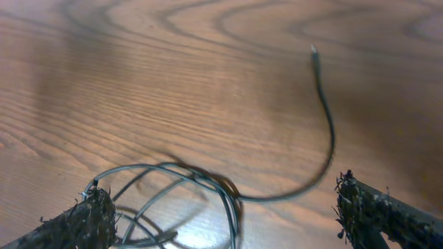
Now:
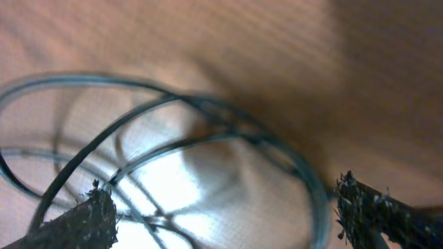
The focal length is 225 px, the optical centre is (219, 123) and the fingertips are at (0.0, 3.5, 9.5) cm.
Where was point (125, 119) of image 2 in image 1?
[131, 182]
